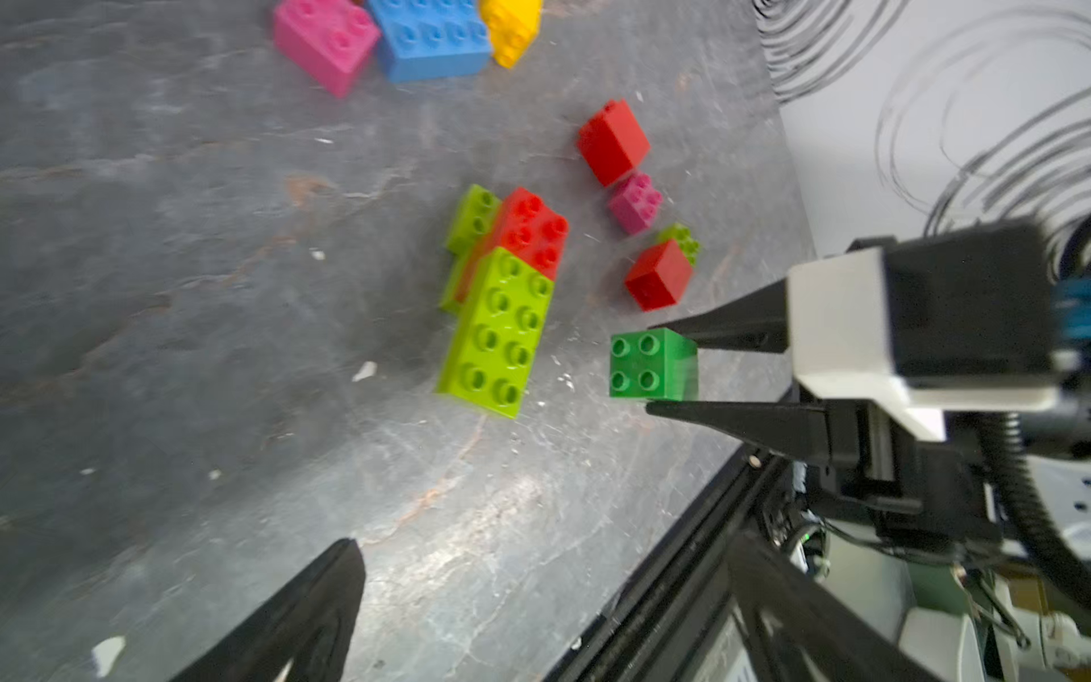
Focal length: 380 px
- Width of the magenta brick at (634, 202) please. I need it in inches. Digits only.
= 1.5
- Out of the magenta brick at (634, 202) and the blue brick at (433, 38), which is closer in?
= blue brick
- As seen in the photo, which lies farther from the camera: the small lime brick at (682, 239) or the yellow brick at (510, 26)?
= small lime brick
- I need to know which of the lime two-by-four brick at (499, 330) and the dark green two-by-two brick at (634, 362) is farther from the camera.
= dark green two-by-two brick
